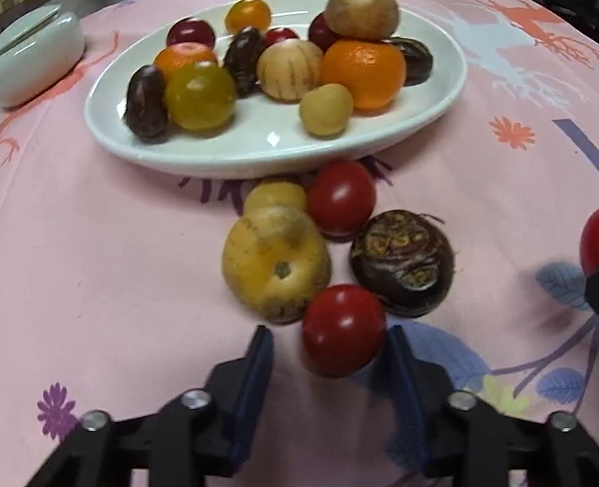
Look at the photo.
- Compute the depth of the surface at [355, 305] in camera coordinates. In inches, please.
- around 4.3 inches
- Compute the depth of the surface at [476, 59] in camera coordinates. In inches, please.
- around 9.7 inches
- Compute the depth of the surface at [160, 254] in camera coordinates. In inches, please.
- around 6.0 inches
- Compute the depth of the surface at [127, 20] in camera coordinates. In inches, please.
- around 14.0 inches
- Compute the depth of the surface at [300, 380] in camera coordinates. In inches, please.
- around 4.7 inches
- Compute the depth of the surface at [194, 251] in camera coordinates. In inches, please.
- around 6.0 inches
